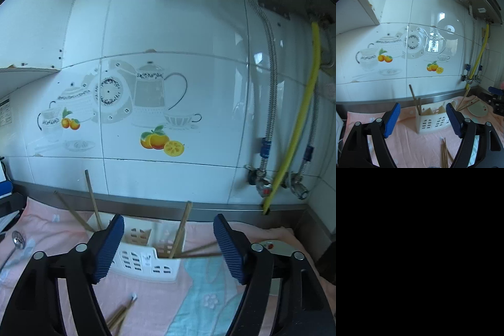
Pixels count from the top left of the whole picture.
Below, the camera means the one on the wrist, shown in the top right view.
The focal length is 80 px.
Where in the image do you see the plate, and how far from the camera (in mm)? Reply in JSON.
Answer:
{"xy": [478, 111], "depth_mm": 445}

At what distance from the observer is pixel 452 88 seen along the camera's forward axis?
50.1cm

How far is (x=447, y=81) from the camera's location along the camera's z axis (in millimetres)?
457

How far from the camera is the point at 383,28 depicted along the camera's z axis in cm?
23.8

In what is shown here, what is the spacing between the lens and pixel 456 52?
0.393 meters

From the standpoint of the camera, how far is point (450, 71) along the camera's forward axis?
43.5 cm

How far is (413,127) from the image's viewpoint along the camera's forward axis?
1.195ft

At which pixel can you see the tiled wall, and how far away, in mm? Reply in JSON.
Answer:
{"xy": [432, 80], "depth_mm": 422}

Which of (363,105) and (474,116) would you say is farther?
(474,116)

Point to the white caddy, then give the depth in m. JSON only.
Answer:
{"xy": [432, 121], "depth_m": 0.294}

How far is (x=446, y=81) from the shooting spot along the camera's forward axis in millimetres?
458

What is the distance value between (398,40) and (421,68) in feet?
0.547

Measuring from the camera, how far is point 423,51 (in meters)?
0.337

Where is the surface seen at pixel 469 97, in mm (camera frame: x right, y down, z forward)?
(394, 107, 546)

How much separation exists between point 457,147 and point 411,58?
1.525 feet

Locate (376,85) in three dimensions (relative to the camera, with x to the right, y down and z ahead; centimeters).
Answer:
(-20.6, 0.6, 33.2)

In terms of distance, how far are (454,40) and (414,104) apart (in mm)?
414

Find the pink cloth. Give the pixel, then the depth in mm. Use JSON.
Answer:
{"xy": [407, 139], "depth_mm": 294}

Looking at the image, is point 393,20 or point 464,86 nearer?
point 393,20

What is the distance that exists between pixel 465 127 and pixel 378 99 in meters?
0.396

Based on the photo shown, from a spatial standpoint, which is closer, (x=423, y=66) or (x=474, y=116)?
(x=423, y=66)
